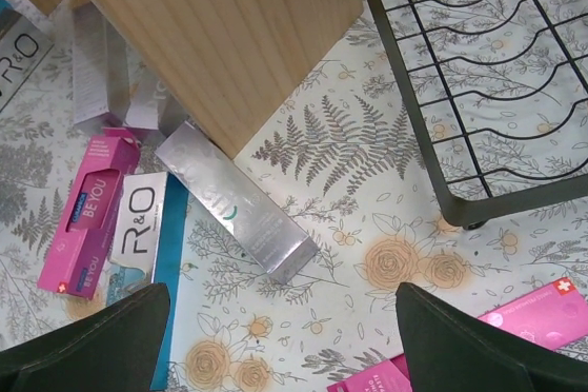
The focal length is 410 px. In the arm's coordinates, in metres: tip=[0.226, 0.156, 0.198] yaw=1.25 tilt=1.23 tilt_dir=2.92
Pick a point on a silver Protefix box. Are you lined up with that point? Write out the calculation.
Silver Protefix box: at (280, 246)
Going straight down, the gripper lands at: (351, 343)
Gap right in the picture: about -0.045 m
Gap up in the picture: about 0.069 m
Picture right, in the arm's axes = (cos(yaw), sin(yaw)) = (cos(1.25), sin(1.25)) = (0.315, 0.949)
Picture up, in the arm's axes = (-sin(yaw), cos(yaw)) = (-0.949, 0.315)
Move = gap right * picture right + gap up * picture up = -0.045 * (0.315, 0.949) + 0.069 * (-0.949, 0.315) = (-0.080, -0.021) m
New position = tip + move = (0.226, 0.156) + (-0.080, -0.021) = (0.146, 0.135) m
Distance to move = sqrt((-0.080)^2 + (-0.021)^2) = 0.083 m
Lined up (within 0.02 m)? 0.083 >= 0.02, so no
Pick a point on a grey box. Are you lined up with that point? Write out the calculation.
Grey box: at (100, 50)
Going straight down, the gripper lands at: (351, 343)
Gap right in the picture: about -0.248 m
Gap up in the picture: about 0.311 m
Picture right, in the arm's axes = (cos(yaw), sin(yaw)) = (cos(1.25), sin(1.25)) = (0.315, 0.949)
Picture up, in the arm's axes = (-sin(yaw), cos(yaw)) = (-0.949, 0.315)
Move = gap right * picture right + gap up * picture up = -0.248 * (0.315, 0.949) + 0.311 * (-0.949, 0.315) = (-0.373, -0.137) m
New position = tip + move = (0.226, 0.156) + (-0.373, -0.137) = (-0.147, 0.019) m
Distance to move = sqrt((-0.373)^2 + (-0.137)^2) = 0.397 m
Lined up (within 0.02 m)? 0.397 >= 0.02, so no
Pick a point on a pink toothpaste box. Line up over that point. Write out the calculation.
Pink toothpaste box: at (551, 316)
Going straight down, the gripper lands at: (351, 343)
Gap right in the picture: about 0.130 m
Gap up in the picture: about 0.008 m
Picture right, in the arm's axes = (cos(yaw), sin(yaw)) = (cos(1.25), sin(1.25)) = (0.315, 0.949)
Picture up, in the arm's axes = (-sin(yaw), cos(yaw)) = (-0.949, 0.315)
Move = gap right * picture right + gap up * picture up = 0.130 * (0.315, 0.949) + 0.008 * (-0.949, 0.315) = (0.033, 0.126) m
New position = tip + move = (0.226, 0.156) + (0.033, 0.126) = (0.259, 0.282) m
Distance to move = sqrt(0.033^2 + 0.126^2) = 0.130 m
Lined up to begin with (within 0.02 m)? 0.130 >= 0.02, so no
